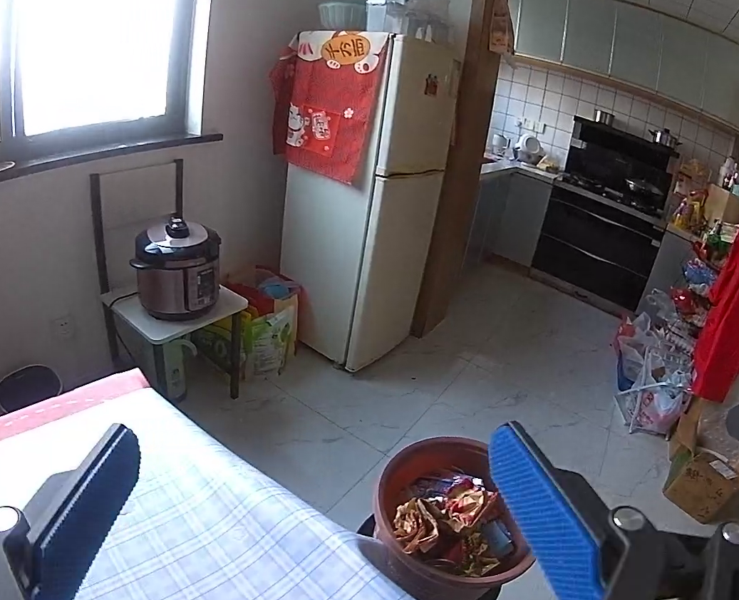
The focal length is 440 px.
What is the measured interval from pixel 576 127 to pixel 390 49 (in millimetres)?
2493

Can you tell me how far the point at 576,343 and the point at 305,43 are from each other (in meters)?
2.236

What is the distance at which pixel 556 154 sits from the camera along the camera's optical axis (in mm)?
3365

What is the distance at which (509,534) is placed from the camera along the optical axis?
0.588m

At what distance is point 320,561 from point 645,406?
80.59 inches

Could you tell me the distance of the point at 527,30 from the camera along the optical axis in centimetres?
283.9

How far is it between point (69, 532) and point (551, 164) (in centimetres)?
371.4

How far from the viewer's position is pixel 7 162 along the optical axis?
3.117 ft

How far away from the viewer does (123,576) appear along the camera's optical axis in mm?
343

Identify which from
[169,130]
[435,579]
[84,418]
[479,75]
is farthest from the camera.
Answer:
[479,75]

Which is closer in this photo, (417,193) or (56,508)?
(56,508)

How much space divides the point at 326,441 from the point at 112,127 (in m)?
1.402

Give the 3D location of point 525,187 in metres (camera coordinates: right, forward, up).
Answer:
(1.199, 3.122, 0.844)

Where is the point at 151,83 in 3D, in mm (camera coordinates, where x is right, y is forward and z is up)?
(-812, 1389, 844)

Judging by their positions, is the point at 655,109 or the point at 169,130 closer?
the point at 169,130

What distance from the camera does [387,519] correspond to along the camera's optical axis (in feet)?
1.705

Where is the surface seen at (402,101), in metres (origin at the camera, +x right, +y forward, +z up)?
(0.127, 1.408, 0.682)

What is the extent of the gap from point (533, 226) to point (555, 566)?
11.145 ft

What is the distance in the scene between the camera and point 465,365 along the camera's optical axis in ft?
6.997

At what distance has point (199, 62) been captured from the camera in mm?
1393

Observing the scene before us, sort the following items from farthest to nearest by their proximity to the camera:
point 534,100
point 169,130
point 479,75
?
1. point 534,100
2. point 479,75
3. point 169,130

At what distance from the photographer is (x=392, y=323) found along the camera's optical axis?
2.009m

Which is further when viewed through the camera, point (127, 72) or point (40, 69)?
point (127, 72)
